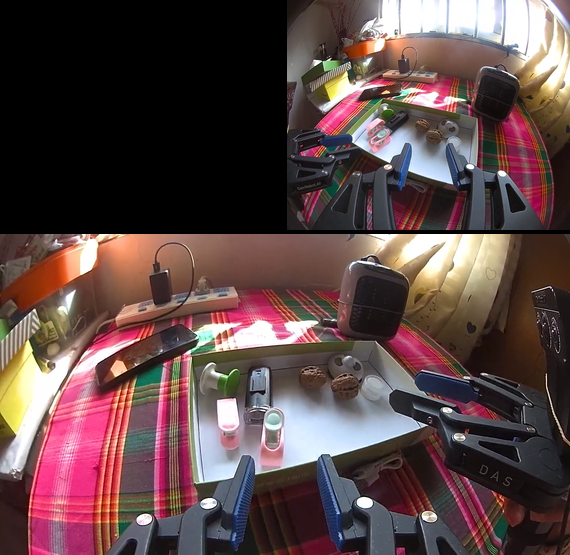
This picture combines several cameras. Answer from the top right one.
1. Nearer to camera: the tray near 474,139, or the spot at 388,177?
The spot at 388,177 is in front.
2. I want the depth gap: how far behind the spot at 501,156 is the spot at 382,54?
The spot at 382,54 sits 15.5 inches further back.
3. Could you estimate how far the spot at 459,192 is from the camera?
5.4 inches from the camera.
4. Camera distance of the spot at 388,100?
Maybe 10.4 inches.
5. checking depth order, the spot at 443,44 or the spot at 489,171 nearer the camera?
That would be the spot at 489,171.
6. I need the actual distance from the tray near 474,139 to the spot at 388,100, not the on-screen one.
The distance is about 8.7 inches.
